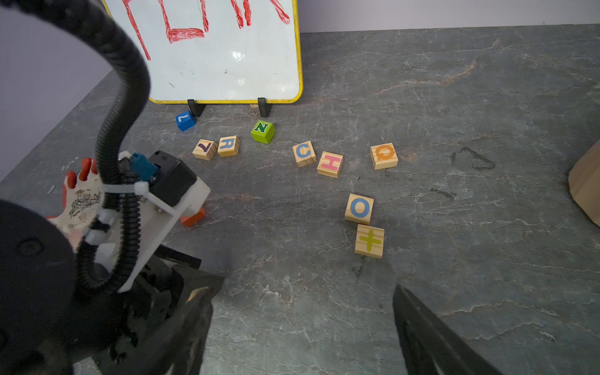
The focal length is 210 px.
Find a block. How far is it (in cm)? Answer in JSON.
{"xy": [369, 236], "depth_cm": 24.1}
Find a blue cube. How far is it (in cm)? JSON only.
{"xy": [184, 119], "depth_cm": 40.1}
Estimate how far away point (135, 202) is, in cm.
12.6
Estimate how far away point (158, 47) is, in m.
0.365
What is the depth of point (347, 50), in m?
0.440
